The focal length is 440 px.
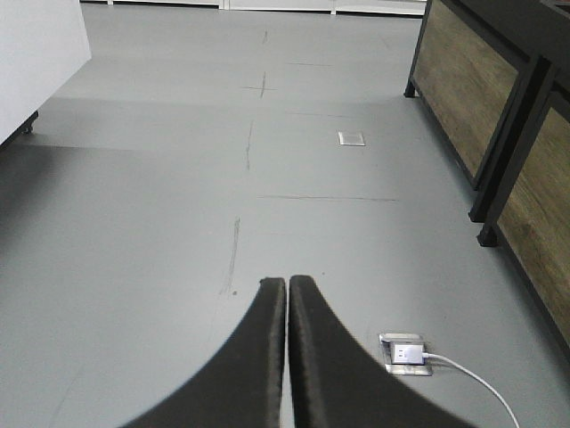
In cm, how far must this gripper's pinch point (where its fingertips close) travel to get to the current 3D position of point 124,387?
110.0

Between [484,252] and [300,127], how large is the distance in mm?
1026

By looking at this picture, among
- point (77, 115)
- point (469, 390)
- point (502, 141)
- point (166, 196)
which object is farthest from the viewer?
point (77, 115)

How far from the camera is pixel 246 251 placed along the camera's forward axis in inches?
56.94

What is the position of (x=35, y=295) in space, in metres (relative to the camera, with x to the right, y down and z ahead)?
(-0.708, 0.269, 1.264)

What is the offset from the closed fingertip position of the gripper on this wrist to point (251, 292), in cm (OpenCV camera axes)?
(-9.9, 24.1, 119.2)

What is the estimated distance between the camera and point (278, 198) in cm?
168.5

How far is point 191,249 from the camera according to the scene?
1.445 meters

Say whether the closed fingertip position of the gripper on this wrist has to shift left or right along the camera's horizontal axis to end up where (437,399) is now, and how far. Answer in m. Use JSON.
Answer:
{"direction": "right", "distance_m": 0.367}

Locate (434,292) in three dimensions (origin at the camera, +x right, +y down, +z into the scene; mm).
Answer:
(452, 277, 1347)

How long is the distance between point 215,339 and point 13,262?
69.1 centimetres

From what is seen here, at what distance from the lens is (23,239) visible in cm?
144.3

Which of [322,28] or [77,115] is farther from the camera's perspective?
[322,28]

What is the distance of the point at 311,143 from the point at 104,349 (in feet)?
4.084

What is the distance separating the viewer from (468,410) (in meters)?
1.057

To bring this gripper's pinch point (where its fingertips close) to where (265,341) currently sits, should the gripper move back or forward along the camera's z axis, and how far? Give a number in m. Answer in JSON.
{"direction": "back", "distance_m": 0.036}

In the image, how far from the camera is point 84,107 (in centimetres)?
219.8

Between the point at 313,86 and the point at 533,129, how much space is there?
1.481 metres

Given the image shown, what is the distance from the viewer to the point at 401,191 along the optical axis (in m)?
1.758

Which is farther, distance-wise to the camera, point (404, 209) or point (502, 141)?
point (404, 209)

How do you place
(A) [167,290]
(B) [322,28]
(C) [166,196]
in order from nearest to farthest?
(A) [167,290] → (C) [166,196] → (B) [322,28]

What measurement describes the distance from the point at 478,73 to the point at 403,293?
2.835 ft

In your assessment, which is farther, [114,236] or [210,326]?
[114,236]

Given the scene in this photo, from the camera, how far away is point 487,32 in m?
1.487

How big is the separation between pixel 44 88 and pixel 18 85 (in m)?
0.149

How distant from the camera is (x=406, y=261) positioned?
4.732 ft

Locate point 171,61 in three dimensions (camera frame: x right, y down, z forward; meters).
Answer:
(-0.699, -0.856, 2.734)
